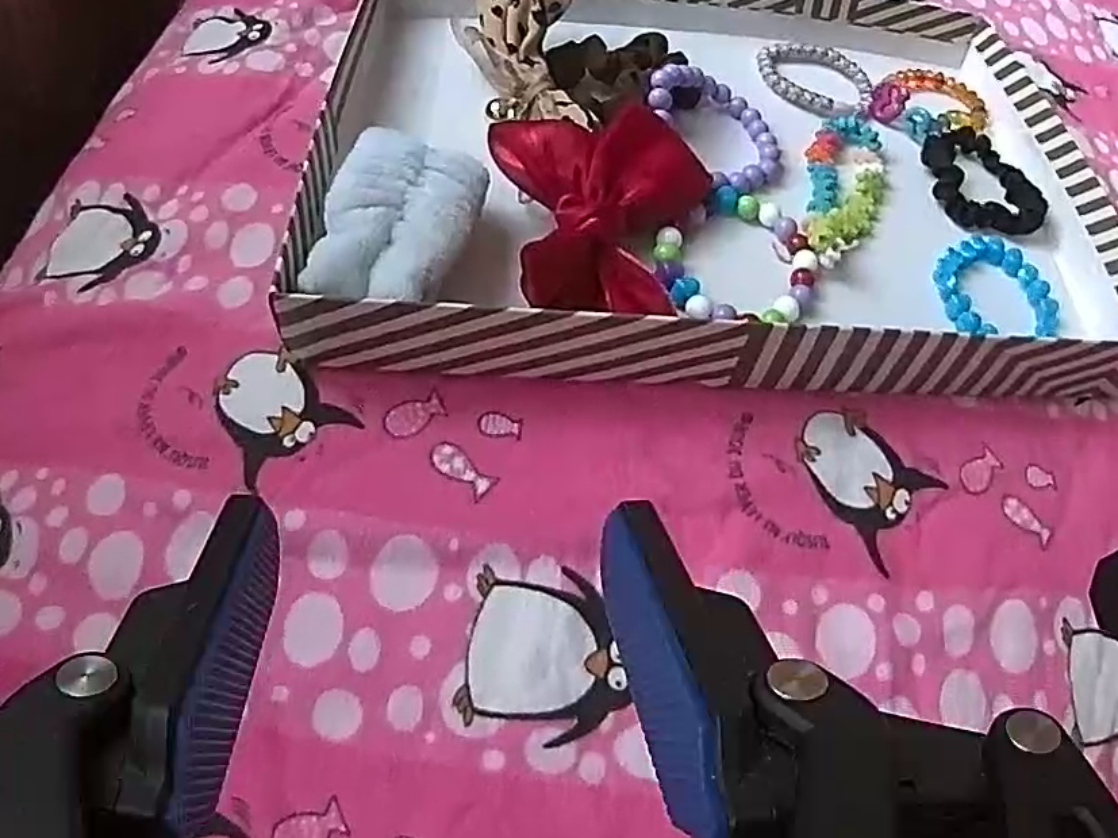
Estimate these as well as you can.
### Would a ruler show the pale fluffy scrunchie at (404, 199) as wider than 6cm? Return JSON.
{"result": false}

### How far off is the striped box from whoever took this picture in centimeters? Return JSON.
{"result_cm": 25.9}

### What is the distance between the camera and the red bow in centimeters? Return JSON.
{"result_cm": 29.1}

